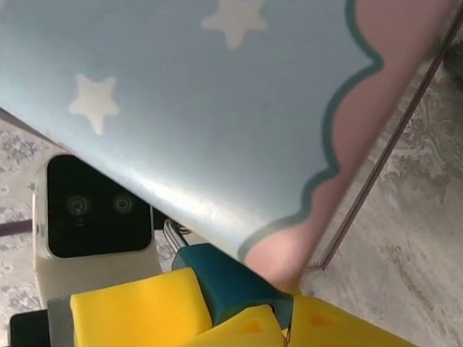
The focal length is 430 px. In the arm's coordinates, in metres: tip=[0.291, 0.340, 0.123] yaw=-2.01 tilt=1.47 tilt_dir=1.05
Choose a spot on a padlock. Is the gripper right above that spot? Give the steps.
Padlock: at (216, 279)
Spot straight below the gripper: (285, 324)
Offset right in the image ~ -0.008 m
Offset up in the image ~ 0.007 m
Image right, in the arm's axes = (cos(yaw), sin(yaw)) = (cos(-2.01), sin(-2.01)) = (-0.425, -0.905)
Image up, in the arm's axes = (-sin(yaw), cos(yaw)) = (0.905, -0.425)
Move = offset right * image right + offset up * image up = -0.008 * (-0.425, -0.905) + 0.007 * (0.905, -0.425) = (0.010, 0.004) m
Target = tip + move = (0.291, 0.340) + (0.010, 0.004) = (0.301, 0.344) m
Length of the move = sqrt(0.010**2 + 0.004**2) = 0.011 m
Lined up (within 0.02 m)? 0.011 < 0.02, so yes
